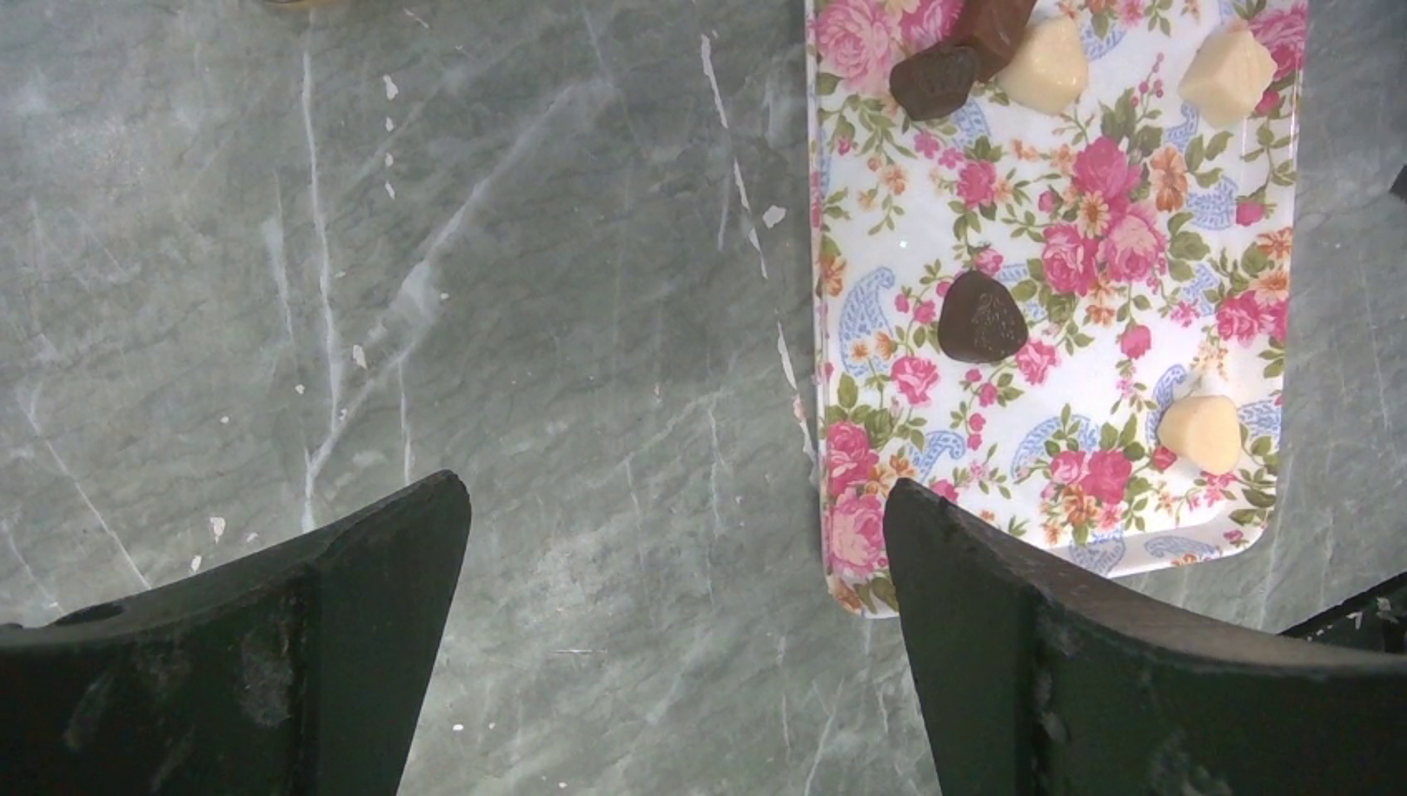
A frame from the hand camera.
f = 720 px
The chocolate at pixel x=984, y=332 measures 29 mm across.
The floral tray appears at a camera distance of 284 mm.
